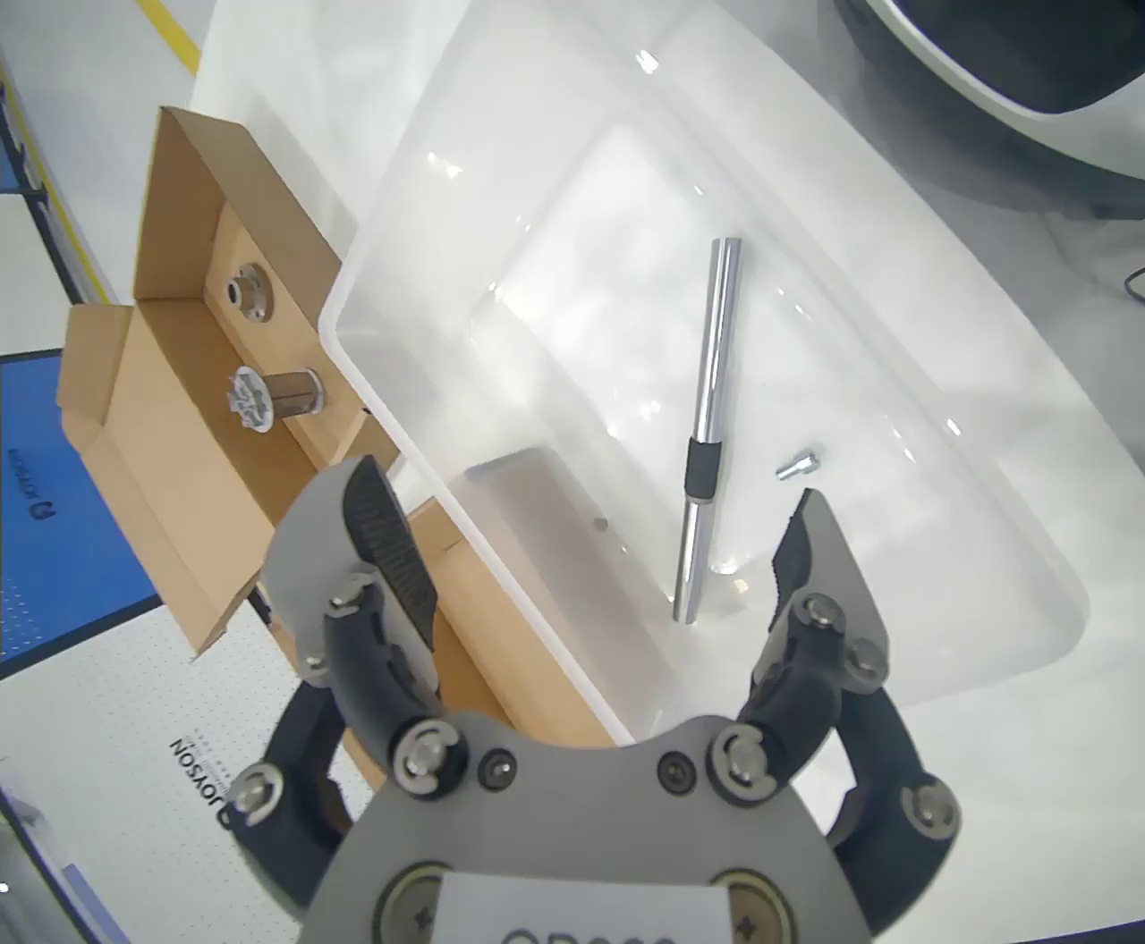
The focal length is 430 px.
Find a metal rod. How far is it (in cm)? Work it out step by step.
Pixel: (701, 473)
Edge pixels: (686, 623), (727, 236)
Size in the image = sqrt((727 - 686)**2 + (623 - 236)**2) = 389 px
True size ~ 22.5 cm
Depth = focal length * true size / size in the image = 430 * 22.5 / 389 = 24.9 cm
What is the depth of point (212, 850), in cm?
134.0
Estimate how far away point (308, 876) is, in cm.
5.9
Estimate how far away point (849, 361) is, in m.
0.203
